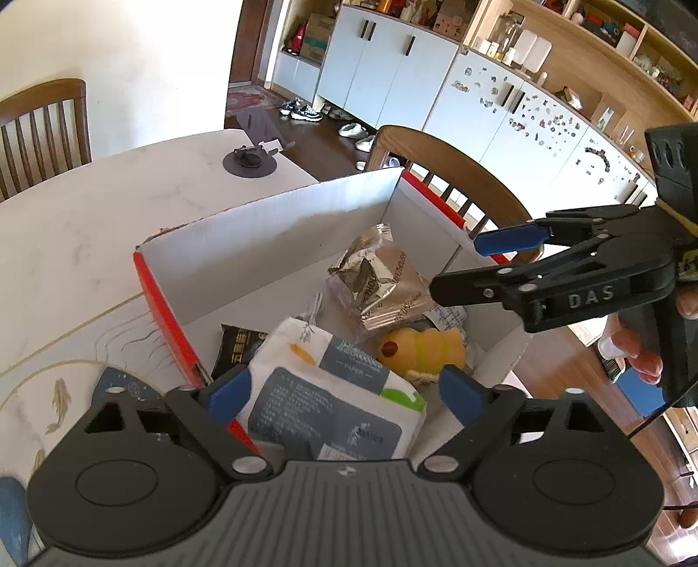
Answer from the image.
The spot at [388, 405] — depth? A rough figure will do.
Maybe 205 millimeters.
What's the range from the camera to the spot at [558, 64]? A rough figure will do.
The depth is 1234 millimeters.
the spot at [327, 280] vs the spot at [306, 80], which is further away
The spot at [306, 80] is the farther one.
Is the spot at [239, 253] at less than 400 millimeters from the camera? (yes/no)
Yes
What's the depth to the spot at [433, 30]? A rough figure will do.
Its depth is about 1539 millimeters.
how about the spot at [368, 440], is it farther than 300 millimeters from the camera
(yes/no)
No
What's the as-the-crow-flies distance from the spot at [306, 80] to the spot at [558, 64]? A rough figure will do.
I'd say 1897 millimeters.
